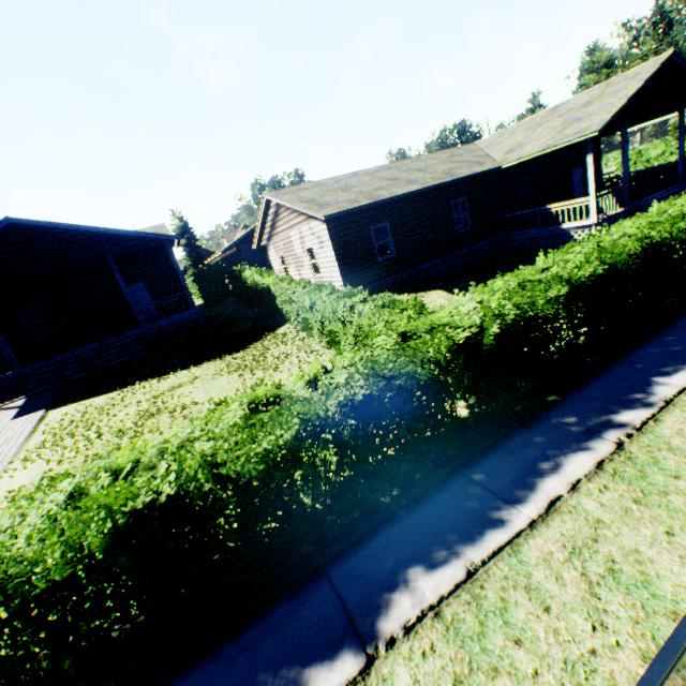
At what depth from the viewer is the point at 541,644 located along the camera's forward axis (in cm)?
284

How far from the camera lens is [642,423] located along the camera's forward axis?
4742 millimetres

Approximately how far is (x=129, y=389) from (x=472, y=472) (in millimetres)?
12074

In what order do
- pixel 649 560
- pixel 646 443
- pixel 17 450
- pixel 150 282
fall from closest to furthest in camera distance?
pixel 649 560, pixel 646 443, pixel 17 450, pixel 150 282

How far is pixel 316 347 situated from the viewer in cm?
1202

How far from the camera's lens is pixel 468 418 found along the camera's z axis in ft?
17.1

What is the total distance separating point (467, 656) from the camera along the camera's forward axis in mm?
2910

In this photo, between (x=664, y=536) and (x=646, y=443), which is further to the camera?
(x=646, y=443)

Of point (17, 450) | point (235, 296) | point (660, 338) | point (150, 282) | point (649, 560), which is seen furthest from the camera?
point (235, 296)

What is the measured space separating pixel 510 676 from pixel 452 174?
17.9 m

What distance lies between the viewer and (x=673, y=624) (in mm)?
2725

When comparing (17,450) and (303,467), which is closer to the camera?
(303,467)

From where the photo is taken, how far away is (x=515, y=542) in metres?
3.70

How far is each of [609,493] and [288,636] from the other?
3.83 metres

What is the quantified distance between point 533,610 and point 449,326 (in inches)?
137

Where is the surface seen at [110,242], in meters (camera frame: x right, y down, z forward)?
(-10.34, -4.46, 15.28)

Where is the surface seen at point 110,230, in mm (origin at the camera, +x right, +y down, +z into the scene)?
(-10006, -4830, 14789)

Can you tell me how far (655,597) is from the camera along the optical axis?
9.57ft

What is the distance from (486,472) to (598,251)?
17.3 ft

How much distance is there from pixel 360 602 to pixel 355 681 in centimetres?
65

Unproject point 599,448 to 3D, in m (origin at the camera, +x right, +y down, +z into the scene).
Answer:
(3.41, 1.40, 4.56)

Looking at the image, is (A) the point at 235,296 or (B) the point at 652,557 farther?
(A) the point at 235,296

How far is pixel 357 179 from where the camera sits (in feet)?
60.0
